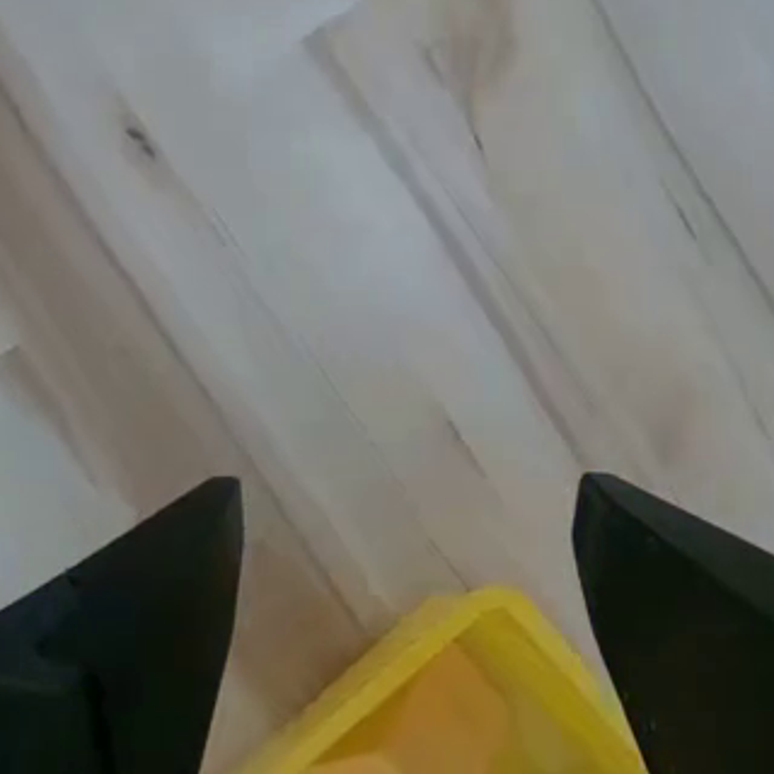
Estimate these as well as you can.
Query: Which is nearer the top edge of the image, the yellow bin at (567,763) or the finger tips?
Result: the finger tips
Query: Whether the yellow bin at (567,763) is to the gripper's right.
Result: yes
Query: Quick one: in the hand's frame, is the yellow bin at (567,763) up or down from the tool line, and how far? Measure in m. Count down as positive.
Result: 0.119
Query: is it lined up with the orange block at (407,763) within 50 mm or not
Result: no
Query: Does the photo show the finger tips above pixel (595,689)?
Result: yes
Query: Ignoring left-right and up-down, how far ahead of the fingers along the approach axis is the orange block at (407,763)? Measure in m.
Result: 0.050
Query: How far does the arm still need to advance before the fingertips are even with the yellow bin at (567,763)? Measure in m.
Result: 0.068
